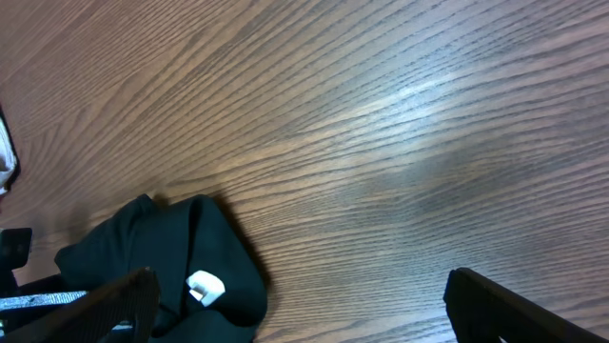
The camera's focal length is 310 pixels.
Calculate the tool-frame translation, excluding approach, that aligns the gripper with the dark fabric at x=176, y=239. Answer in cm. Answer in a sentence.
It's 11.0 cm to the left and 9.5 cm down in the gripper's frame.
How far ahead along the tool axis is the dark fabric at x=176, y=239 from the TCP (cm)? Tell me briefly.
Approx. 14.6 cm.
